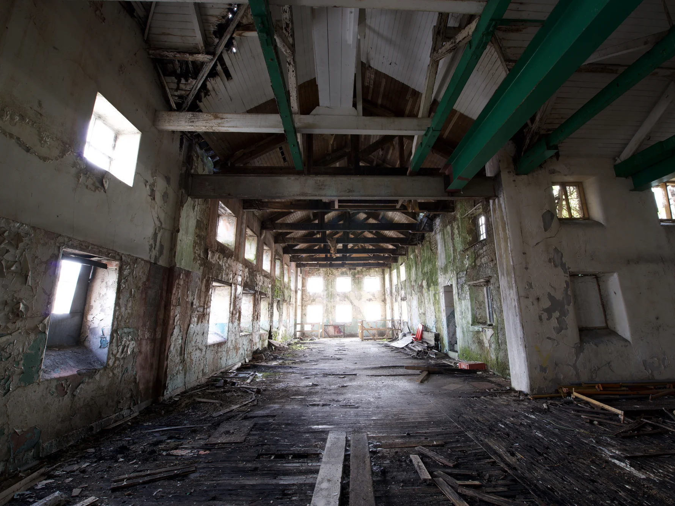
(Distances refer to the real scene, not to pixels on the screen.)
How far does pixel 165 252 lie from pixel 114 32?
113 inches

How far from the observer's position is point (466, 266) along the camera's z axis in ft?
25.7

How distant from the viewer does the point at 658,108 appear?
15.2 feet

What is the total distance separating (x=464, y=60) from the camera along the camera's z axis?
10.3 feet

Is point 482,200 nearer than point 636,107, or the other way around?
point 636,107

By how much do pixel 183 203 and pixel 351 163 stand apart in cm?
337

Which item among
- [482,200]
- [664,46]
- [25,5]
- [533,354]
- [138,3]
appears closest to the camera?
[25,5]

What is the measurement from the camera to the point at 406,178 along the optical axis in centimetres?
550

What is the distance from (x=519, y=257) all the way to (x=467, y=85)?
9.86 ft

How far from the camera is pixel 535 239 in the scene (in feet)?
16.2

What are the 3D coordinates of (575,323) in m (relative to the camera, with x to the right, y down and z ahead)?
(3.91, 1.16, 4.69)

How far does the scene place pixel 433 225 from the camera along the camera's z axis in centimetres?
1050

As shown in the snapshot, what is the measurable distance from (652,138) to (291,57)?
6620mm

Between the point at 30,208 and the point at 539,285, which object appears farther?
the point at 539,285

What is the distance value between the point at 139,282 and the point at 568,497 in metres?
5.01

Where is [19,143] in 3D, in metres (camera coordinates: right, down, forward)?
(-2.65, -0.91, 2.63)

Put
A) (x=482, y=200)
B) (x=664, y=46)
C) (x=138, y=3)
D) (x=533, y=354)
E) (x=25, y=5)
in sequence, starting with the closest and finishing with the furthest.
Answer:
(x=25, y=5) → (x=664, y=46) → (x=138, y=3) → (x=533, y=354) → (x=482, y=200)

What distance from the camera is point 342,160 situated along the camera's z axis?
27.9 ft

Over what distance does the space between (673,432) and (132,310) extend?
6458 millimetres

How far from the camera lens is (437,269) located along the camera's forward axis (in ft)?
34.2

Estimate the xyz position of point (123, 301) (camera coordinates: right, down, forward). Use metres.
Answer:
(-2.68, 0.61, 3.90)

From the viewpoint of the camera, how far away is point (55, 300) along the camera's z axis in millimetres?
3551

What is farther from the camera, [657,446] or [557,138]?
[557,138]
